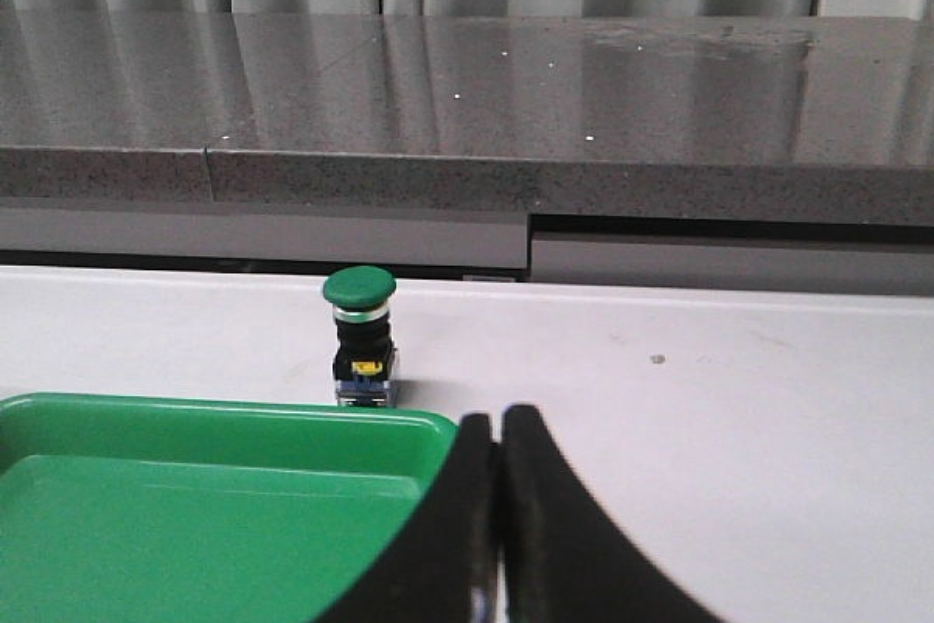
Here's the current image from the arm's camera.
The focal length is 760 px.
The correct sideways move for the gripper to avoid the green button is to the right.
The green tray at (167, 524) is, relative to the gripper in this image, on the left.
In image terms, the vertical direction the green button must move to reach the green tray at (167, 524) is down.
